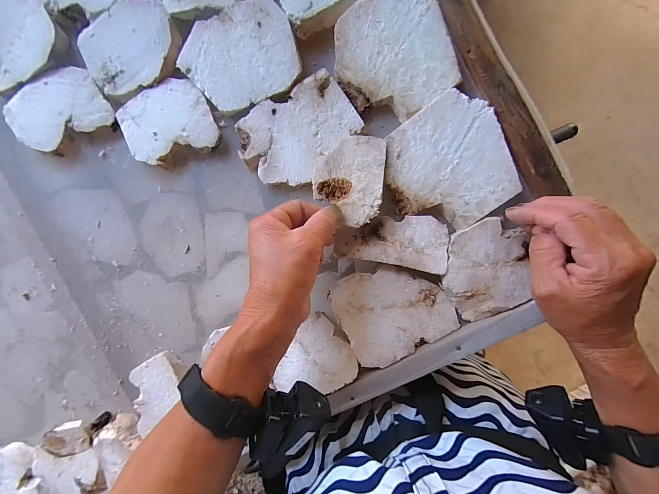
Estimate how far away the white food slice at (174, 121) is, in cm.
29.9
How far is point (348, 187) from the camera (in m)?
0.267
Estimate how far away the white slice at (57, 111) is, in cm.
30.1
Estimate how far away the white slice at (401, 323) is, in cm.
27.9
